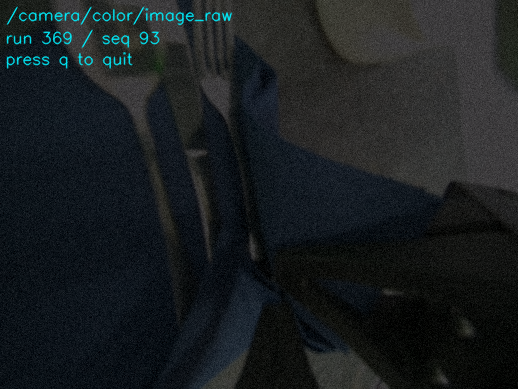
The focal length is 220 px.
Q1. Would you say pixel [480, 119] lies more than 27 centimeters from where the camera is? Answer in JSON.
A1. {"value": true}

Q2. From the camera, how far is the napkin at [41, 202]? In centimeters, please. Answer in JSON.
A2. {"value_cm": 8.4}

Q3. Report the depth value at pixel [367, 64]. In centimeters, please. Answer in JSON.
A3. {"value_cm": 20.7}

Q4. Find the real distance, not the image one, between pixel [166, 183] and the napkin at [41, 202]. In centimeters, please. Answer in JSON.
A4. {"value_cm": 4.3}

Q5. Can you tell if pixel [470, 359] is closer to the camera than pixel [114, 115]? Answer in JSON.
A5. {"value": true}

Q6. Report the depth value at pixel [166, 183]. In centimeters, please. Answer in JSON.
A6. {"value_cm": 10.7}

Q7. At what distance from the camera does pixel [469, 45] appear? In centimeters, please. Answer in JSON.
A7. {"value_cm": 37.1}

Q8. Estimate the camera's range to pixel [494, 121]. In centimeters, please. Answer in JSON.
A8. {"value_cm": 39.4}

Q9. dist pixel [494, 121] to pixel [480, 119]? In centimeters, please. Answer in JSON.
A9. {"value_cm": 2.4}

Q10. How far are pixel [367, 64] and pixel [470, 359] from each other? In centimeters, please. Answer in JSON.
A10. {"value_cm": 22.6}

